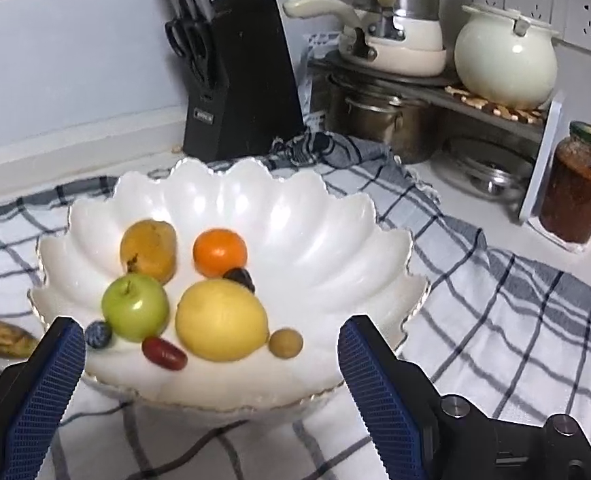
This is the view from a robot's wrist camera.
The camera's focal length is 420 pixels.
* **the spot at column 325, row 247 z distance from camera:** 0.387 m
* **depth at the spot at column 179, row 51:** 0.483 m
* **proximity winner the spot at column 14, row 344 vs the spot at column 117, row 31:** the spot at column 14, row 344
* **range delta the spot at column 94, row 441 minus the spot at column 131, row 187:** -0.146 m
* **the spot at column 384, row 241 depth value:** 0.346 m
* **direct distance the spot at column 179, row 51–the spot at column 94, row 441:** 0.456 m
